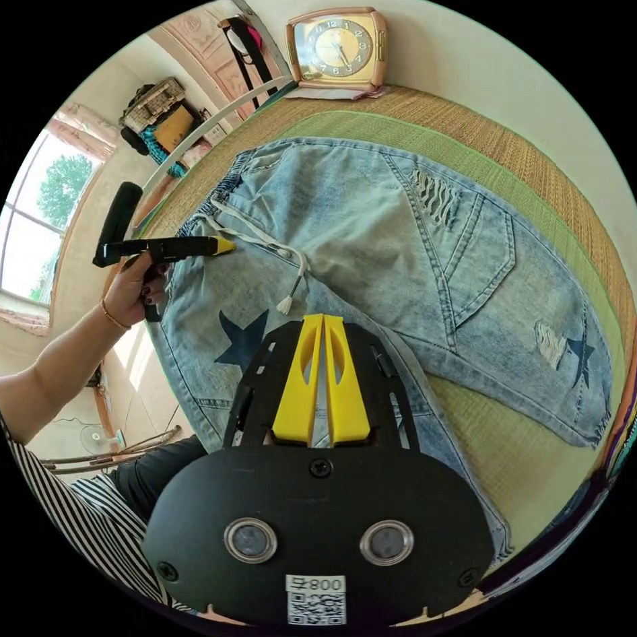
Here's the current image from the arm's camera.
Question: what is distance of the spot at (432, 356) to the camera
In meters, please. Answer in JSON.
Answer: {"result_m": 0.135}

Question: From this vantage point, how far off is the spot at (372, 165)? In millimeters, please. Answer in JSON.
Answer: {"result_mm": 171}

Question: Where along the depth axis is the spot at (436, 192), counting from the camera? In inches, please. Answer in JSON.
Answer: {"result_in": 5.8}

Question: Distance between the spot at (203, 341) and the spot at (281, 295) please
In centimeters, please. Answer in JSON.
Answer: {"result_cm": 10.7}

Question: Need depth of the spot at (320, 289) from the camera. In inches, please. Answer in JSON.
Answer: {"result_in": 6.2}

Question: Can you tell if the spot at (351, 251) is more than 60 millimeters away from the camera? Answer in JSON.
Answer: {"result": true}

